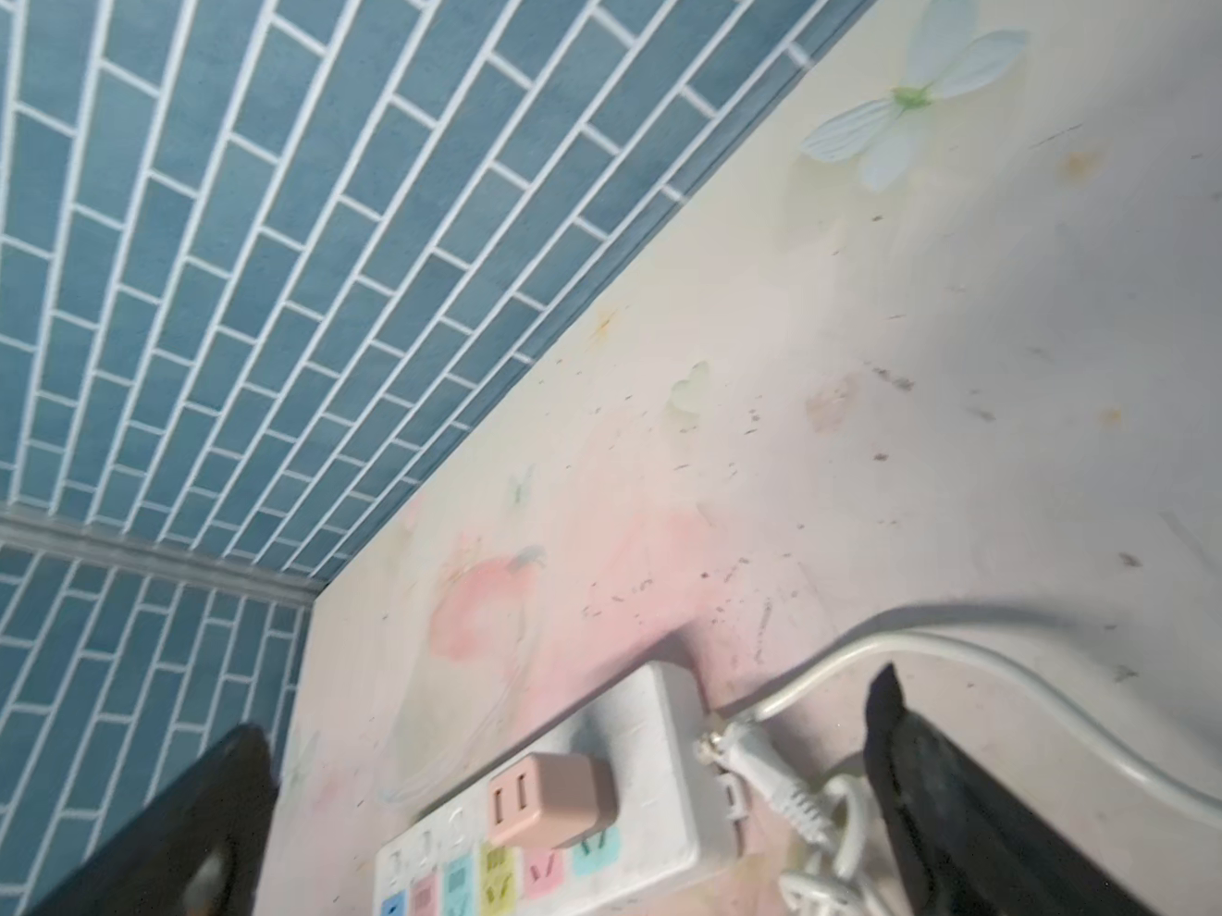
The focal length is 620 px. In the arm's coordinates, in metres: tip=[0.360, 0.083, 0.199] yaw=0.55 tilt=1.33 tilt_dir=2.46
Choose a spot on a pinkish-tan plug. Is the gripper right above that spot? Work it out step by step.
Pinkish-tan plug: at (554, 803)
Going straight down, the gripper lands at: (1098, 845)
Error right in the image ~ -0.177 m
Error up in the image ~ 0.023 m
Image right, in the arm's axes = (cos(yaw), sin(yaw)) = (cos(0.55), sin(0.55)) = (0.853, 0.523)
Image up, in the arm's axes = (-sin(yaw), cos(yaw)) = (-0.523, 0.853)
Move = error right * image right + error up * image up = -0.177 * (0.853, 0.523) + 0.023 * (-0.523, 0.853) = (-0.163, -0.073) m
Target = tip + move = (0.360, 0.083) + (-0.163, -0.073) = (0.197, 0.010) m
Distance to move = sqrt((-0.163)**2 + (-0.073)**2) = 0.179 m
Lined up (within 0.02 m)? 0.179 >= 0.02, so no
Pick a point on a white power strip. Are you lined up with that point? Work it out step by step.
White power strip: at (443, 877)
Going straight down, the gripper lands at: (1098, 845)
Error right in the image ~ -0.344 m
Error up in the image ~ 0.008 m (as if seen from straight overhead; perspective puts the point's pixel below the landing spot)
Image right, in the arm's axes = (cos(yaw), sin(yaw)) = (cos(0.55), sin(0.55)) = (0.853, 0.523)
Image up, in the arm's axes = (-sin(yaw), cos(yaw)) = (-0.523, 0.853)
Move = error right * image right + error up * image up = -0.344 * (0.853, 0.523) + 0.008 * (-0.523, 0.853) = (-0.298, -0.173) m
Target = tip + move = (0.360, 0.083) + (-0.298, -0.173) = (0.062, -0.090) m
Distance to move = sqrt((-0.298)**2 + (-0.173)**2) = 0.345 m
Lined up (within 0.02 m)? 0.345 >= 0.02, so no
